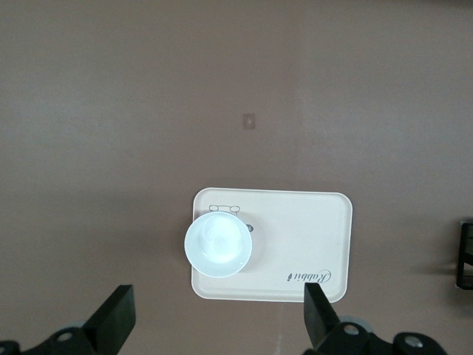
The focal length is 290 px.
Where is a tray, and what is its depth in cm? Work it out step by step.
Pixel: (301, 229)
Endpoints: (269, 300), (273, 190)
Span in the image = √((273 − 269)² + (300 − 190)²) = 110 px
Real span ≈ 22.2 cm
Depth = focal length × real span / span in the image = 290 × 22.2 / 110 = 58.5 cm
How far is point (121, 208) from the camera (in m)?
0.560
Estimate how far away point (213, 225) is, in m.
0.541
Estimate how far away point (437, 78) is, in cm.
54.0
